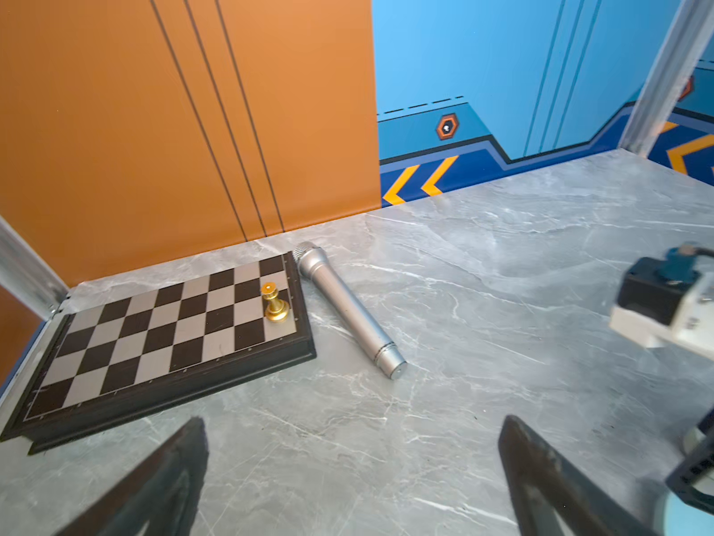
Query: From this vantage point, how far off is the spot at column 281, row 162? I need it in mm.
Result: around 510 mm
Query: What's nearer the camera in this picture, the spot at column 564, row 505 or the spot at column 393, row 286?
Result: the spot at column 564, row 505
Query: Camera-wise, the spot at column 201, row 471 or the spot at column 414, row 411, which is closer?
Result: the spot at column 201, row 471
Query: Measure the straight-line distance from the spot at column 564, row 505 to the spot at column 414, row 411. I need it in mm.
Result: around 257 mm
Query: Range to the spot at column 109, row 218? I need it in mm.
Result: around 485 mm
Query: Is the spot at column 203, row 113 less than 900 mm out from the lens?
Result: yes
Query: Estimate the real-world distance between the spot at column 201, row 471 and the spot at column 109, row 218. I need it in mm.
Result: around 550 mm
